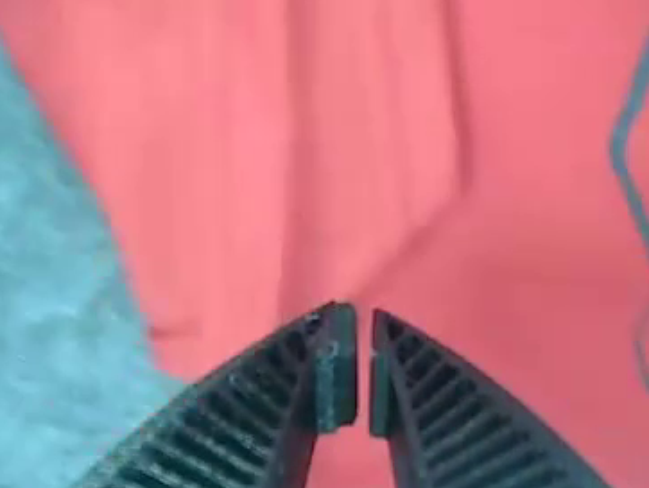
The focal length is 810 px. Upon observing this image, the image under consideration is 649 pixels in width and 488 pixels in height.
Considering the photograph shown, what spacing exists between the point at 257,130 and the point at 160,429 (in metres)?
0.07

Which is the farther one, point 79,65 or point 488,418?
point 79,65

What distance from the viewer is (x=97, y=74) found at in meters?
0.16

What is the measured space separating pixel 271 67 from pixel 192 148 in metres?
0.02

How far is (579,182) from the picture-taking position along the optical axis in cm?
15.9

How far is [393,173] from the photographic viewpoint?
0.520ft

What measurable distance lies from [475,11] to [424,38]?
0.01 m

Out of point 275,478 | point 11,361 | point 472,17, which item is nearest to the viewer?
point 275,478

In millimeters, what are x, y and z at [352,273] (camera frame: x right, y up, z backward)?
(6, -6, -164)

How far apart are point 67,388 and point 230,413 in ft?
0.31

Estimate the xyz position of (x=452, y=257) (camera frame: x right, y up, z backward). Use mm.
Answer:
(26, -3, -163)

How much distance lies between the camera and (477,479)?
0.09 meters

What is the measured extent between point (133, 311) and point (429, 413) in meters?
0.09

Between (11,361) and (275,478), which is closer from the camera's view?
(275,478)

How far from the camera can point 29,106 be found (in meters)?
0.16

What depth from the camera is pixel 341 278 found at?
0.540 ft

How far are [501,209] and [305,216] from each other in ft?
0.13

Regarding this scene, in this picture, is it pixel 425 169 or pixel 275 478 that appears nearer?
pixel 275 478

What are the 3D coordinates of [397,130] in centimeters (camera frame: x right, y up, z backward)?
(1.4, 2.2, -15.7)

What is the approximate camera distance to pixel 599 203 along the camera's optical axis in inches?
6.33

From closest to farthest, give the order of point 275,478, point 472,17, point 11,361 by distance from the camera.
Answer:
point 275,478
point 472,17
point 11,361

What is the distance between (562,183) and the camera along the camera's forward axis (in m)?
0.16

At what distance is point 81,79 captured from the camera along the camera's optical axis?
159 millimetres
